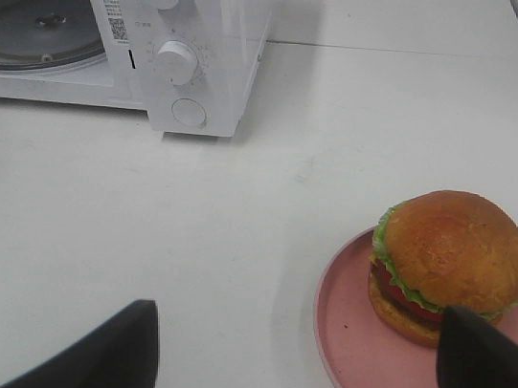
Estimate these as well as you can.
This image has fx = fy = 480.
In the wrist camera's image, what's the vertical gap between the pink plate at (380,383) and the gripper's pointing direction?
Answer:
Down 17.0 centimetres.
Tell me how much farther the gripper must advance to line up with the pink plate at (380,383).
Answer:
Approx. 18.0 centimetres.
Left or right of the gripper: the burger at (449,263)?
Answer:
Right.
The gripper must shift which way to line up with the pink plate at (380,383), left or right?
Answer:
Right.
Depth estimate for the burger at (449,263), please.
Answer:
Approx. 32.0 centimetres.
